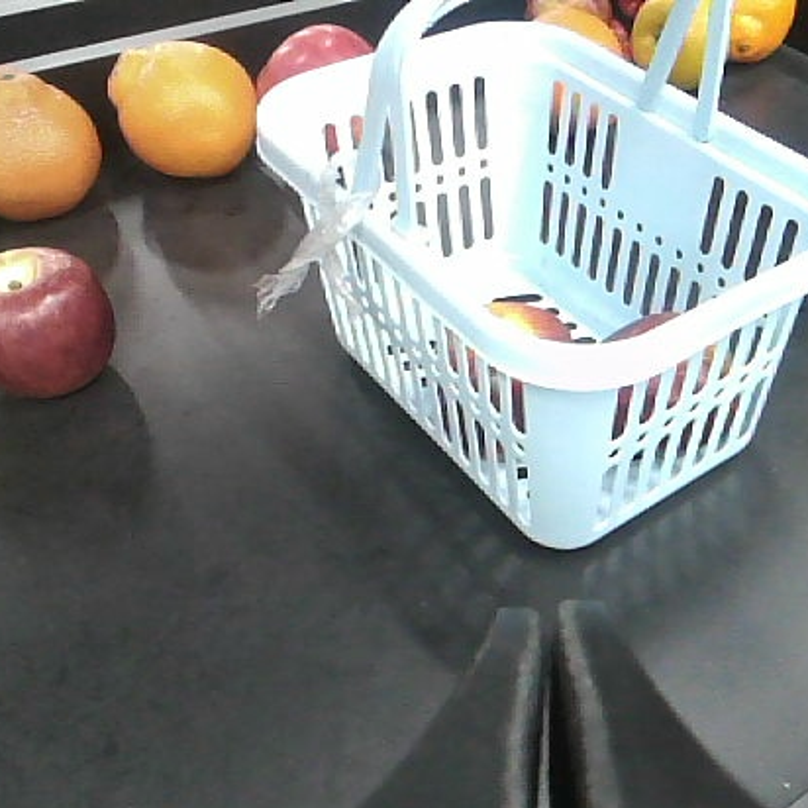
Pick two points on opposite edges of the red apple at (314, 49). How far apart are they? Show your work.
Physical span ≈ 7.2 cm
Endpoints: (259, 73), (353, 33)
Span in the image = √((353 - 259)² + (73 - 33)²) = 102 px
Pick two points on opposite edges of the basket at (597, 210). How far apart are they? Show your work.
Physical span ≈ 23.7 cm
Endpoints: (359, 364), (737, 121)
Span in the image = √((737 - 359)² + (364 - 121)²) = 449 px
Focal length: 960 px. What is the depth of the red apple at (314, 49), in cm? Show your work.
Distance = focal length · physical span / span in the image = 960 · 7.2 / 102 = 67.8 cm
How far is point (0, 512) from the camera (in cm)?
48.8
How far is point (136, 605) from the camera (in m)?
0.451
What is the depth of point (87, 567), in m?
0.466
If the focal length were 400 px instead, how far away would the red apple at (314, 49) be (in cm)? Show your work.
Distance = focal length · physical span / span in the image = 400 · 7.2 / 102 = 28.2 cm
